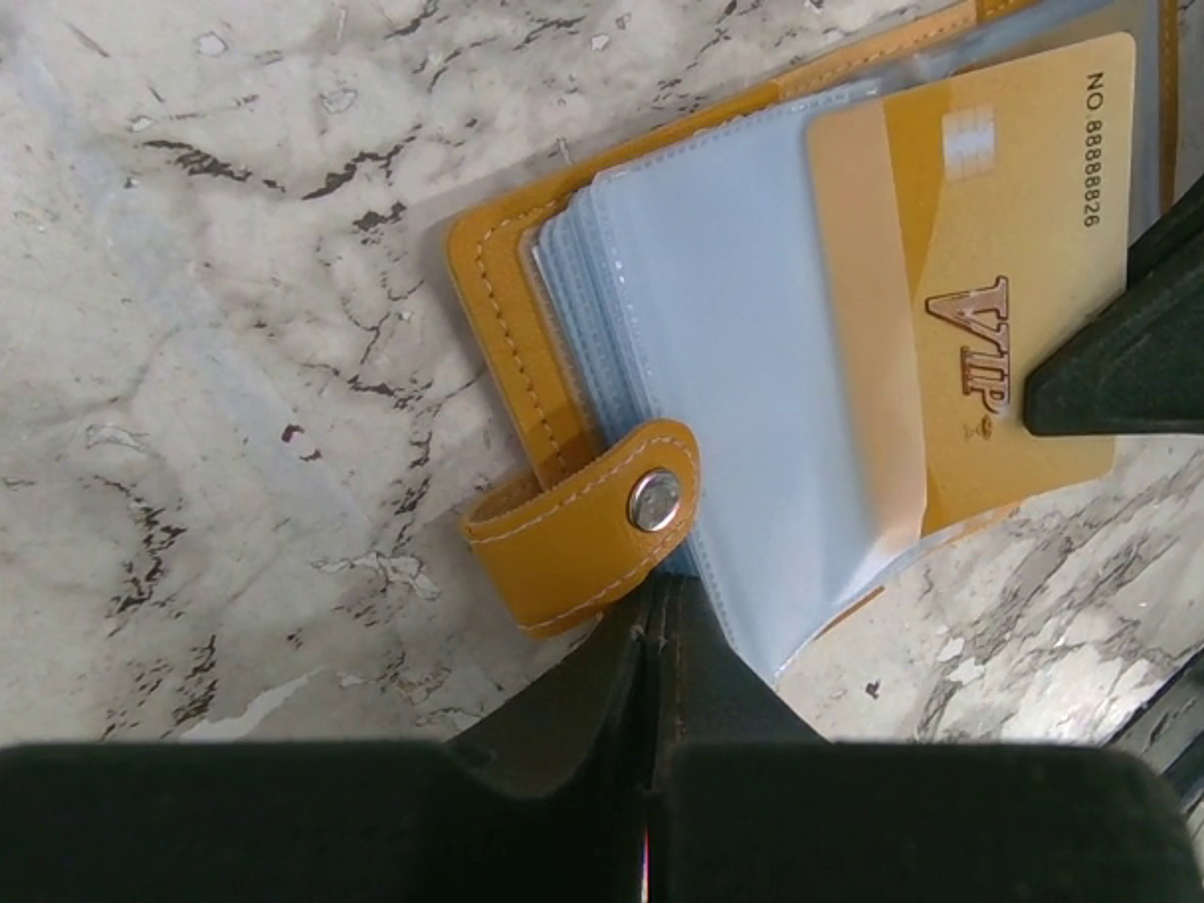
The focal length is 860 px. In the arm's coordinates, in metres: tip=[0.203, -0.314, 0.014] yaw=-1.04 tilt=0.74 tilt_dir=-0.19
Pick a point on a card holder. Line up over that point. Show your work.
Card holder: pixel (561, 545)
Where the gripper would land: (644, 581)
Offset right in the image ≈ -0.023 m
Offset up in the image ≈ 0.018 m
Image right, in the arm's axes = (cos(yaw), sin(yaw)) = (cos(-1.04), sin(-1.04)) = (0.506, -0.862)
Image up, in the arm's axes = (-sin(yaw), cos(yaw)) = (0.862, 0.506)
Move = offset right · image right + offset up · image up = -0.023 · (0.506, -0.862) + 0.018 · (0.862, 0.506) = (0.004, 0.029) m
Goal = tip + move = (0.203, -0.314) + (0.004, 0.029) = (0.207, -0.285) m
Length of the move = √(0.004² + 0.029²) = 0.029 m
Already lined up (within 0.02 m)? 0.029 ≥ 0.02, so no
